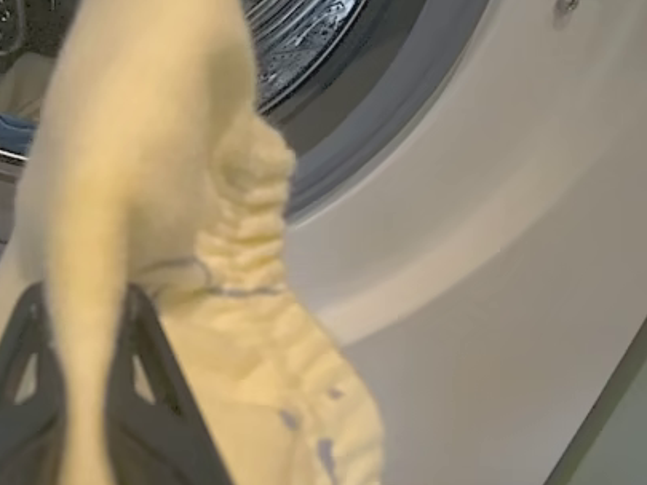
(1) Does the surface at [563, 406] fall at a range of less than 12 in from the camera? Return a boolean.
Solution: false
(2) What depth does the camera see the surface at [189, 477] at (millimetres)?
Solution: about 69 mm
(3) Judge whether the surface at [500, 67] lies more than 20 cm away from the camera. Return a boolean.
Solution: true
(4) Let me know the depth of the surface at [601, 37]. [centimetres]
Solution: about 37.7 cm
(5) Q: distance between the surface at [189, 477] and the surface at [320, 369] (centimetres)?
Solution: about 5.0 cm
